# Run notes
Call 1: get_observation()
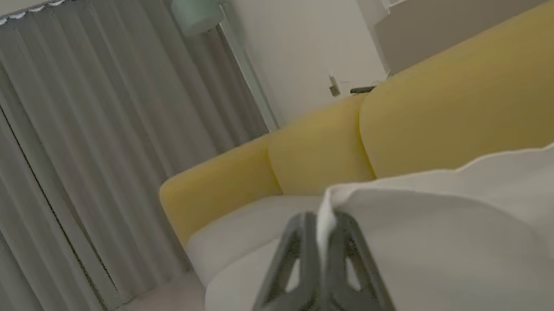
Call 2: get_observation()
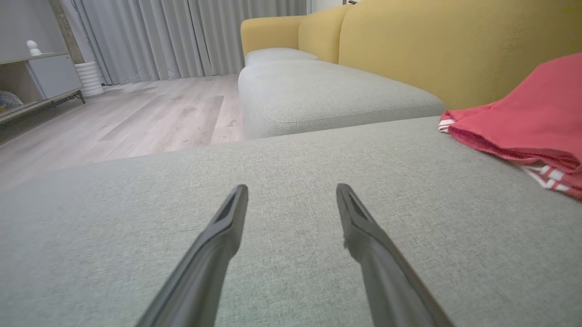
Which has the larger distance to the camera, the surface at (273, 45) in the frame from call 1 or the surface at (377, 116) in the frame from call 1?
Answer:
the surface at (273, 45) in the frame from call 1
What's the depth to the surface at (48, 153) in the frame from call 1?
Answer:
3.3 metres
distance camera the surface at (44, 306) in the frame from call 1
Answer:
3.2 metres
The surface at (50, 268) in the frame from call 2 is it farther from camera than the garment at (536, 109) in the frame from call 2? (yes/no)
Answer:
no
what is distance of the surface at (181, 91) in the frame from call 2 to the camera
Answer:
2.4 metres
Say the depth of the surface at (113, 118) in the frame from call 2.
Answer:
1.7 metres
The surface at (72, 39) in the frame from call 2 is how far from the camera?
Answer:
2.2 metres
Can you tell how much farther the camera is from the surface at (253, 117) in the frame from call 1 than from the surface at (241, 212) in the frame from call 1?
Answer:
1.3 metres
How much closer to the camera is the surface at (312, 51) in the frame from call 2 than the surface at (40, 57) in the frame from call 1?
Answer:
1.4 metres
